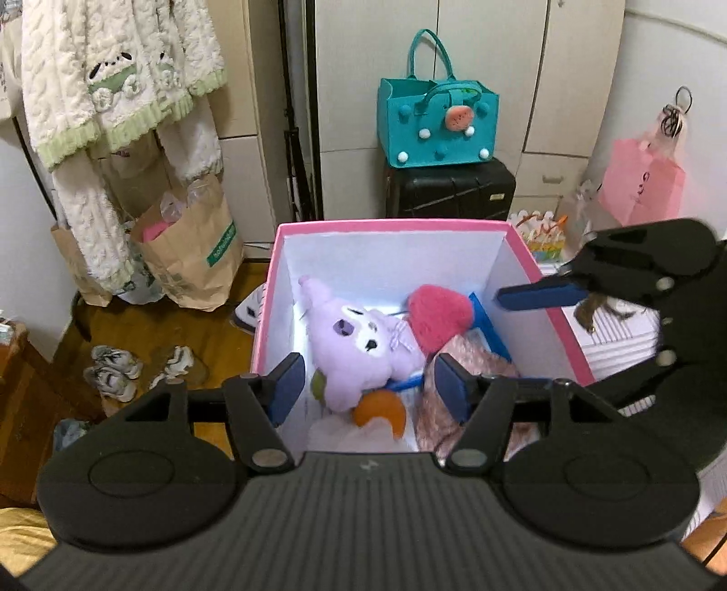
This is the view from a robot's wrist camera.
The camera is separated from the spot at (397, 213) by 88 cm.
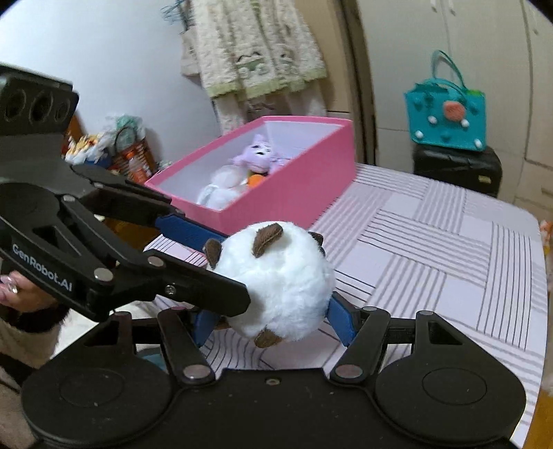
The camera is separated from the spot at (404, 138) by 94 cm.
